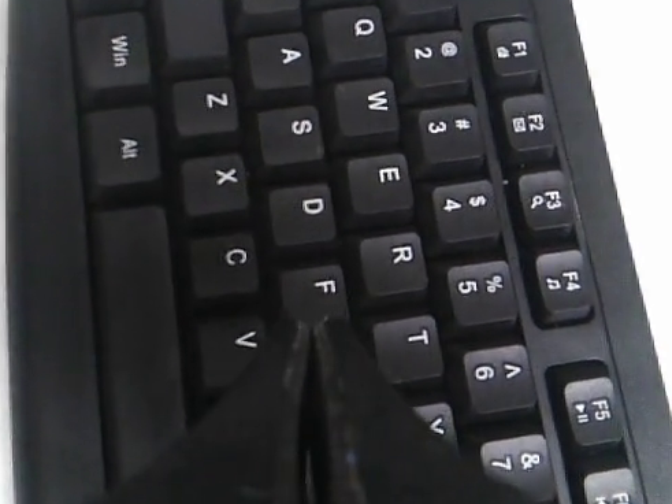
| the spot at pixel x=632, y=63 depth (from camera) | 19.1 cm |
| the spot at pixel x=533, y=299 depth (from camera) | 15.7 cm |
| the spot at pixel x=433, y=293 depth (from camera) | 15.6 cm |
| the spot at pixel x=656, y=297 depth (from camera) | 18.2 cm |
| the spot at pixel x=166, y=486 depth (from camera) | 6.7 cm |
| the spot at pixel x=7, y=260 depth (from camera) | 15.6 cm |
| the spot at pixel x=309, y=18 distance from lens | 16.2 cm |
